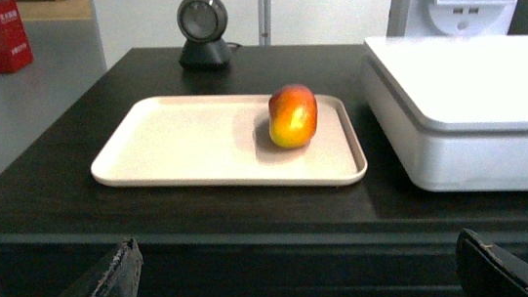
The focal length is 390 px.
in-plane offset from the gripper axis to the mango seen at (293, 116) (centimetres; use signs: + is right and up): (3, -12)
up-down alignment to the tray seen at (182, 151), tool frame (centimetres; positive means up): -17
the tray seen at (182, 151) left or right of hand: left
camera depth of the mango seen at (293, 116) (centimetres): 45
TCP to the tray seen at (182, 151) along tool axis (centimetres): 34
